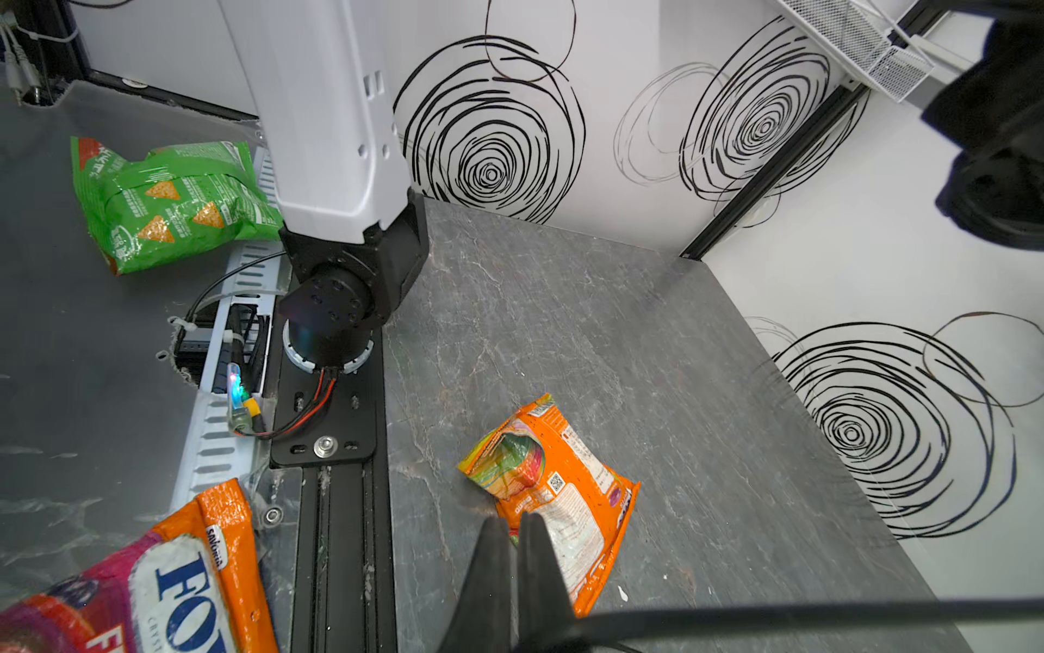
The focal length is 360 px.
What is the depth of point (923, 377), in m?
0.56
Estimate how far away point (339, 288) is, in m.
0.21
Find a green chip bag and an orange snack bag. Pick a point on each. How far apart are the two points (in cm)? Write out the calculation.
Green chip bag: pixel (165, 207), depth ≈ 27.8 cm
Orange snack bag: pixel (534, 466), depth ≈ 29.0 cm
Difference in the image plane ≈ 34.1 cm
Depth difference = 29.0 − 27.8 = 1.2 cm
Total distance = √(difference in the image plane² + depth difference²) = √(34.1² + 1.2²) = 34.1 cm
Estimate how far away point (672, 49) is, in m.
0.52
